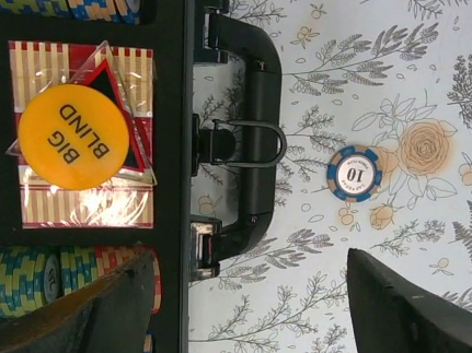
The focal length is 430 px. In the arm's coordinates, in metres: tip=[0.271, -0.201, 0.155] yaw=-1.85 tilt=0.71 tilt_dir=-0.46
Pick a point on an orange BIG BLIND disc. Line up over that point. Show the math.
Orange BIG BLIND disc: at (71, 130)
Going straight down, the gripper lands at: (219, 201)
Error right in the picture ≈ -0.073 m
Error up in the picture ≈ 0.047 m
Picture right, in the arm's axes = (cos(yaw), sin(yaw)) = (cos(-1.85), sin(-1.85)) = (-0.276, -0.961)
Picture up, in the arm's axes = (-sin(yaw), cos(yaw)) = (0.961, -0.276)
Move = error right * picture right + error up * picture up = -0.073 * (-0.276, -0.961) + 0.047 * (0.961, -0.276) = (0.065, 0.057) m
Target = tip + move = (0.271, -0.201) + (0.065, 0.057) = (0.336, -0.144) m
Length of the move = sqrt(0.065^2 + 0.057^2) = 0.086 m
Lined up already (within 0.02 m)? 0.086 >= 0.02, so no
